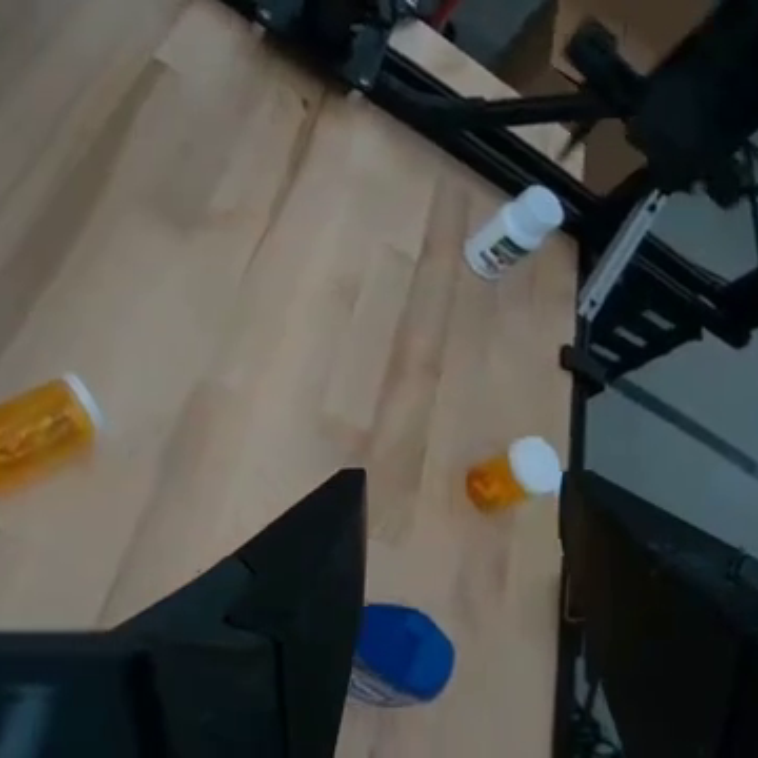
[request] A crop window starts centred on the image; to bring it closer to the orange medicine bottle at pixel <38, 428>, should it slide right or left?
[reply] Left
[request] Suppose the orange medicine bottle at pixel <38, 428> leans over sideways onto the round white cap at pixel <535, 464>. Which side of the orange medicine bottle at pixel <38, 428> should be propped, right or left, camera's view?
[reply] Right
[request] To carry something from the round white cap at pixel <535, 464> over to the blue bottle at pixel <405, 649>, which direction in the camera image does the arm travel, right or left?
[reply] Left
